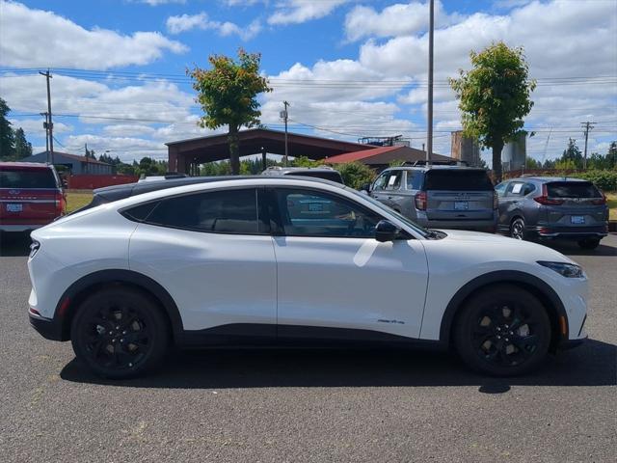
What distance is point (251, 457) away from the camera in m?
3.39

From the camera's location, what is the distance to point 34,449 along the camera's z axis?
3477 millimetres

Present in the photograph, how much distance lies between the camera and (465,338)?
4566mm

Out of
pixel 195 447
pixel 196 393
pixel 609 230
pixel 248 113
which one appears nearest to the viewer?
pixel 195 447

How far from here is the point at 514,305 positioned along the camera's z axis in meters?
4.57

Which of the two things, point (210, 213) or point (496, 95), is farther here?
point (496, 95)

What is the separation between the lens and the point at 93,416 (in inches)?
155

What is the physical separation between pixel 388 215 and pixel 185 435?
2247 millimetres

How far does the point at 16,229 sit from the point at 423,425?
34.7ft

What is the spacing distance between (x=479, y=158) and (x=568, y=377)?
97.3 feet

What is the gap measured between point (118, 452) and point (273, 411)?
1.06 meters

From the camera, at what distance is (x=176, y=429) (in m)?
3.74

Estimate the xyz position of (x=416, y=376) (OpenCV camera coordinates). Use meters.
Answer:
(0.88, 1.18, 4.72)

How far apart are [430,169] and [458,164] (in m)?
2.92

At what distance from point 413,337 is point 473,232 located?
1.38 meters

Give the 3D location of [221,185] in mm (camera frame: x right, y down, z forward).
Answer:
(-720, -378, 4789)

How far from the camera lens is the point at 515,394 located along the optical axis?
4.31 meters

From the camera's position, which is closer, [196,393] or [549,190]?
[196,393]

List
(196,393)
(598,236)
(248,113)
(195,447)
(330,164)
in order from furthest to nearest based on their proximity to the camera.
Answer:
(330,164)
(248,113)
(598,236)
(196,393)
(195,447)

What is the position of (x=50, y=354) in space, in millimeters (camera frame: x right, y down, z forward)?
(-2337, 1114, 5258)

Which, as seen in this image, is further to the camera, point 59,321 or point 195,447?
point 59,321

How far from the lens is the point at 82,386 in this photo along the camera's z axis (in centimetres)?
450

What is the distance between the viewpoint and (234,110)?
20156 millimetres
